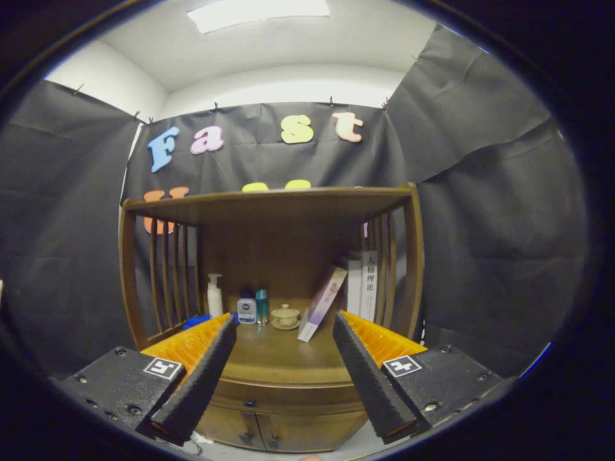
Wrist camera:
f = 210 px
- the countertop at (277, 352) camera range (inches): 15.9
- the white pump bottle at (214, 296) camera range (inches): 21.5
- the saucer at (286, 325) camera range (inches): 21.0
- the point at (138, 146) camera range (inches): 41.2
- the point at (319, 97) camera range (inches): 52.3
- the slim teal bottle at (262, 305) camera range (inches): 23.0
